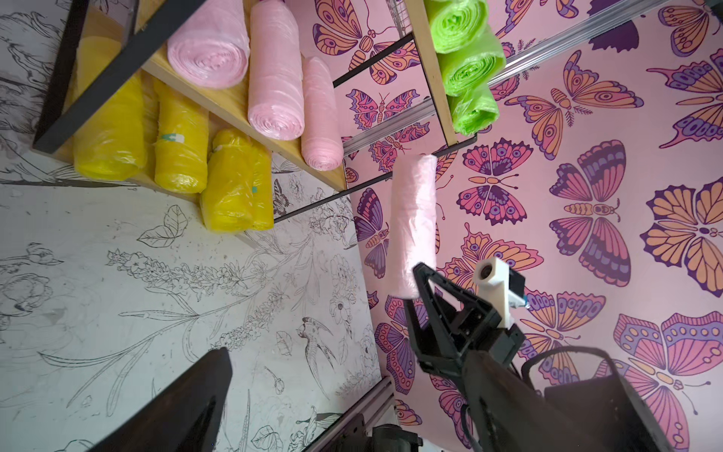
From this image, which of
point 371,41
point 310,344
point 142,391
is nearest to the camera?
point 142,391

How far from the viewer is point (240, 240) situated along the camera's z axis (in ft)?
1.366

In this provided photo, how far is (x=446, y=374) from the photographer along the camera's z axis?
0.794ft

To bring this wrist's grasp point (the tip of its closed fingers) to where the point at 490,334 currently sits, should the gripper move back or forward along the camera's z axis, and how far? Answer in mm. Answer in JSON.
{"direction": "forward", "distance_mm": 133}

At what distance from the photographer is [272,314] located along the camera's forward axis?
17.03 inches

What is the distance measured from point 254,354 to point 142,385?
0.475 feet

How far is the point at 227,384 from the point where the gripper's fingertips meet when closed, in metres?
0.048

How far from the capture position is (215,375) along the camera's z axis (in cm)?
8.8

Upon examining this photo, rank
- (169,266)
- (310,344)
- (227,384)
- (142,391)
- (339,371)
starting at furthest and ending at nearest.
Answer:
1. (339,371)
2. (310,344)
3. (169,266)
4. (142,391)
5. (227,384)

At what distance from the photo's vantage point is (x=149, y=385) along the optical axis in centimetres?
26.3

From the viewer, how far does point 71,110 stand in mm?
196

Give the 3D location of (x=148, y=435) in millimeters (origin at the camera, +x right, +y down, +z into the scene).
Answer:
(-46, 46, 58)

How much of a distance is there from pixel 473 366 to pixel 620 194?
0.767 meters

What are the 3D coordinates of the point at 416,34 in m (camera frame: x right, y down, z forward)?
(0.049, -0.130, 0.187)

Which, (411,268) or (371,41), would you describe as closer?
(411,268)

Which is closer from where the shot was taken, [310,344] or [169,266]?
[169,266]

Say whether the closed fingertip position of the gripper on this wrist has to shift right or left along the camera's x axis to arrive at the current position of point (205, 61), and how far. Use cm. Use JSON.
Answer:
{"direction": "left", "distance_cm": 10.6}

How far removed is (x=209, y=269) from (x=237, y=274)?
46 millimetres

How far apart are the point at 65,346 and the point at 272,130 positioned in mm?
255

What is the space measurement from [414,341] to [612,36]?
90.9 centimetres

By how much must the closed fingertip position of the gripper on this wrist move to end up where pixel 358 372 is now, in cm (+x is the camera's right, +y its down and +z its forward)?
(2.2, 29.2, 52.1)

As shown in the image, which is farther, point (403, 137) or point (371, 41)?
point (403, 137)

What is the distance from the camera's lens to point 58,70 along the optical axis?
26.2 cm

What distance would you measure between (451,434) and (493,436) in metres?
0.758

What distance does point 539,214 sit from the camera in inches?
25.72

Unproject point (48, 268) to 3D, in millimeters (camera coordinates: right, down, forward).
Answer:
(-267, 39, 225)

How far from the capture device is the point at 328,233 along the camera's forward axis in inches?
26.45
